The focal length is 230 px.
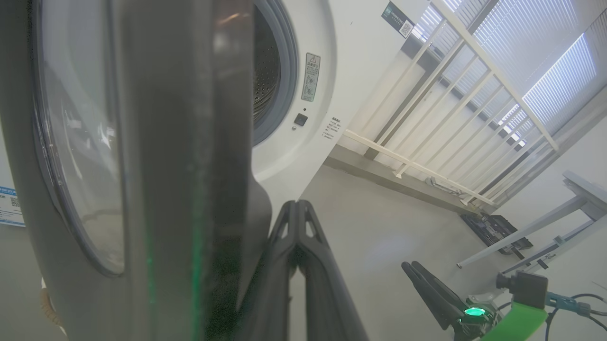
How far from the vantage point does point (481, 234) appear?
187.3 centimetres

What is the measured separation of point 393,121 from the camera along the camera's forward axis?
5.073 feet

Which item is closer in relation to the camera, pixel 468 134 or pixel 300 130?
pixel 300 130

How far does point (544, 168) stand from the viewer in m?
1.981

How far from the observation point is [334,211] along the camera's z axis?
111.3 centimetres

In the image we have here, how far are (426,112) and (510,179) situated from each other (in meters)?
1.256

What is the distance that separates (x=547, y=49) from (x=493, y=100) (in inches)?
17.57

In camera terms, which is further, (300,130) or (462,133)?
(462,133)

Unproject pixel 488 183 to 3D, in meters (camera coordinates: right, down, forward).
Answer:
(1.620, 0.151, 2.003)

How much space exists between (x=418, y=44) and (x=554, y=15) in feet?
2.871

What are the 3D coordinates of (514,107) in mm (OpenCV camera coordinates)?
(1457, -410, 1561)

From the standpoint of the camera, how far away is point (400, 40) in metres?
0.388

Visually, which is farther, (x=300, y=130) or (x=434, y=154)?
(x=434, y=154)

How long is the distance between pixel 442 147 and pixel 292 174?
154.7cm

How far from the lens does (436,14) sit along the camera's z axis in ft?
3.840

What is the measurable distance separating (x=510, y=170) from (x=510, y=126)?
0.510 m

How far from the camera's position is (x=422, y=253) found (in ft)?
3.941

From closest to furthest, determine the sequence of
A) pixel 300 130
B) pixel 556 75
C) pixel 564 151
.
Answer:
pixel 300 130 < pixel 556 75 < pixel 564 151

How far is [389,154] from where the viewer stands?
168.7cm

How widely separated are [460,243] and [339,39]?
172.0cm

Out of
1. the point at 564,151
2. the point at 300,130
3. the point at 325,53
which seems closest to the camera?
the point at 325,53

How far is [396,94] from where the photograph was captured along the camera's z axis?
143.3 centimetres

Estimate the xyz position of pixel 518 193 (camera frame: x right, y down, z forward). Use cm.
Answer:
(198.8, 25.1, 210.1)
